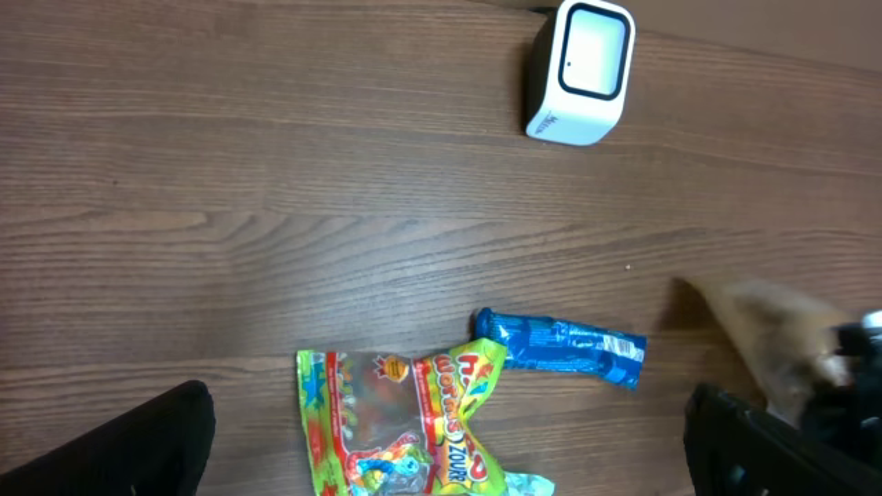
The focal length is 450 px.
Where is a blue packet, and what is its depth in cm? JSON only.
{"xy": [556, 345], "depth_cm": 42.0}
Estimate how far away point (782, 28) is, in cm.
64.6
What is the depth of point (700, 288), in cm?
52.0
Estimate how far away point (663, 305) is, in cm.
50.2
